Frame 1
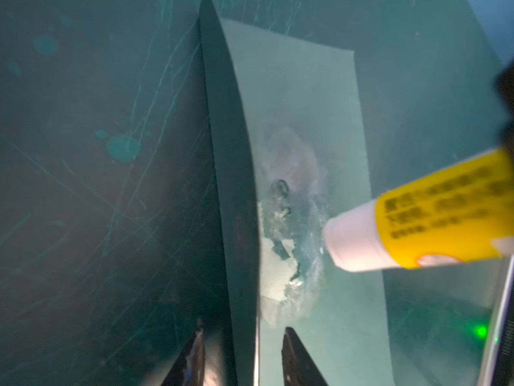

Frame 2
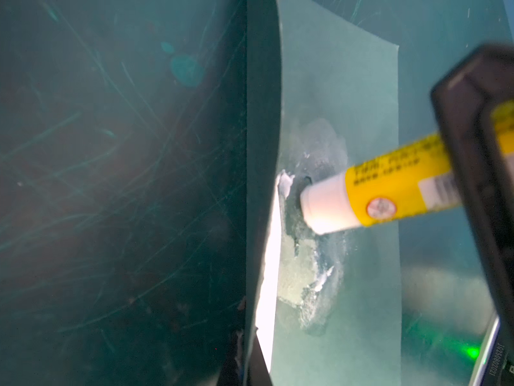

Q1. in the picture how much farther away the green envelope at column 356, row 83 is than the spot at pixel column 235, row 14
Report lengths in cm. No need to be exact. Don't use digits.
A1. Four centimetres.

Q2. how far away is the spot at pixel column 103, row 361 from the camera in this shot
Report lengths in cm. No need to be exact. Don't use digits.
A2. Seven centimetres.

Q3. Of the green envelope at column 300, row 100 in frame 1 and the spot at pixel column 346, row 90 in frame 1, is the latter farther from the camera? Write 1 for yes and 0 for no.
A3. 1

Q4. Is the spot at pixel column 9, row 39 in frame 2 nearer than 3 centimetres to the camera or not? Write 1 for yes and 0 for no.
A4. 0

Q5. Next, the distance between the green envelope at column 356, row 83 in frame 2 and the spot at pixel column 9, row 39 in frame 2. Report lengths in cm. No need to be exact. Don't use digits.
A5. Fifteen centimetres.

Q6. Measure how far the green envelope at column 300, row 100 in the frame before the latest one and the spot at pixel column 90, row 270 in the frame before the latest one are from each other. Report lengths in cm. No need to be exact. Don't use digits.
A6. Thirteen centimetres.

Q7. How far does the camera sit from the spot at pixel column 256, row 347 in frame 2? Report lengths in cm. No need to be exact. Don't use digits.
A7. Eight centimetres.

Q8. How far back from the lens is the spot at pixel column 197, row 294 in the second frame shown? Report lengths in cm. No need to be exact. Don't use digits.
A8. Eight centimetres.

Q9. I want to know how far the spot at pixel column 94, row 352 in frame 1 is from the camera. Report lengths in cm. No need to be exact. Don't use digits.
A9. Eight centimetres.

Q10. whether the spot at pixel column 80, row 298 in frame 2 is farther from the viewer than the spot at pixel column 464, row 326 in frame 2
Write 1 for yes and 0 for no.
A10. 0

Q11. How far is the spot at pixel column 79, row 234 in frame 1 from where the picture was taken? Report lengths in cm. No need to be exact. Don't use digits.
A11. Eight centimetres.

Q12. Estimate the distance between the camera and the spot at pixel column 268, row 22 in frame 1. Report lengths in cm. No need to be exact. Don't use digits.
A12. Thirteen centimetres.

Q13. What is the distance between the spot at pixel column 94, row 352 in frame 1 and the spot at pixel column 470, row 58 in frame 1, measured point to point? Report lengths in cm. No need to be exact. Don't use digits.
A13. Thirty-six centimetres.

